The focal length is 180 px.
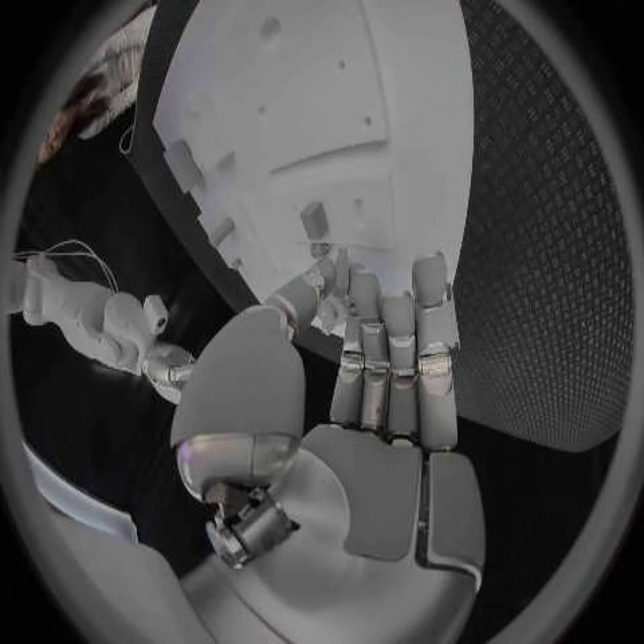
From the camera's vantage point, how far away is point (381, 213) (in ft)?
0.374

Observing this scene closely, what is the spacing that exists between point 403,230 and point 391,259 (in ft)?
0.092

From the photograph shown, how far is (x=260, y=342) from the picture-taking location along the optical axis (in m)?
0.066

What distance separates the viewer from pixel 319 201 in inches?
5.19

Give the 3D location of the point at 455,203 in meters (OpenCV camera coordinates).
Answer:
(0.085, -0.061, 0.088)

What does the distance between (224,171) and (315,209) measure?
135 mm

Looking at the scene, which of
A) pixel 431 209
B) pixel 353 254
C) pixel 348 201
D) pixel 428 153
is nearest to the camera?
pixel 428 153

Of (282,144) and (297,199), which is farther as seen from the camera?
(297,199)

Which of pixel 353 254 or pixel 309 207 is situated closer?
pixel 309 207

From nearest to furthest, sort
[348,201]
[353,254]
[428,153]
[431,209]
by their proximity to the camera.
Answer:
1. [428,153]
2. [431,209]
3. [348,201]
4. [353,254]

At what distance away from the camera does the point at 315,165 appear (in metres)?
0.120

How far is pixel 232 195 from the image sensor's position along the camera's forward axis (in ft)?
0.617

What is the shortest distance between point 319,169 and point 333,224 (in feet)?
0.124

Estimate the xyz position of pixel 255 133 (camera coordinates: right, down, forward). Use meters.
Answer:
(-0.058, -0.129, 0.116)

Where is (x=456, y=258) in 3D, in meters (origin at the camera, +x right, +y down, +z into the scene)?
(0.102, -0.039, 0.112)

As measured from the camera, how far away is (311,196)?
13.3 cm

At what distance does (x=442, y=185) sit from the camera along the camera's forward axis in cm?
8.6

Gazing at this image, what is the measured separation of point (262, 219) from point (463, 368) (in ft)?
0.953

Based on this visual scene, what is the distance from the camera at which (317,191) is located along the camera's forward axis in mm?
127

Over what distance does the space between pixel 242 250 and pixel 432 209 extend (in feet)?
0.828

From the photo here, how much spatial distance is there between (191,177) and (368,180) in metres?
0.227

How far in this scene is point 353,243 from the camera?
14.6cm

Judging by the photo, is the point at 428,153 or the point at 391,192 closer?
the point at 428,153
